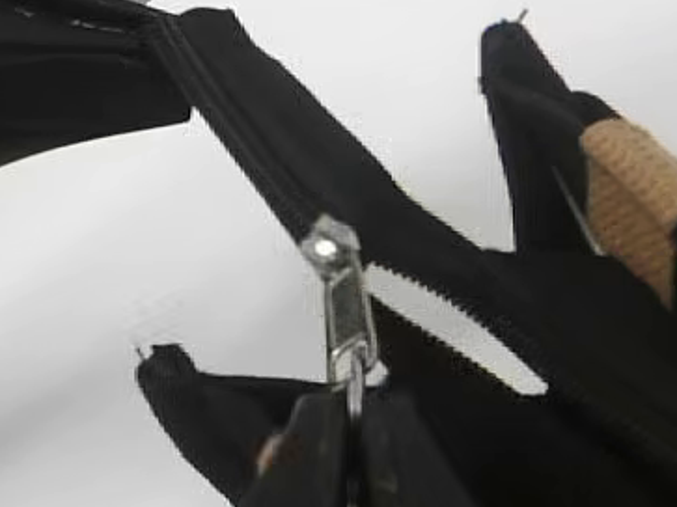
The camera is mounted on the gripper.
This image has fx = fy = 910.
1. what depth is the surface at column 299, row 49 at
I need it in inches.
18.7 inches
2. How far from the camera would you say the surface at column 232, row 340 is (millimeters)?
391 millimeters
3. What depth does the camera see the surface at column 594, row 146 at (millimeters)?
143 millimeters
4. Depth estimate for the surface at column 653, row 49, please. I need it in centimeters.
37.4 centimeters
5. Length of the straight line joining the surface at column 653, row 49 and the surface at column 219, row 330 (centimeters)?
21.6 centimeters
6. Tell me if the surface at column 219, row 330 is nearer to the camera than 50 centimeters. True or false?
true
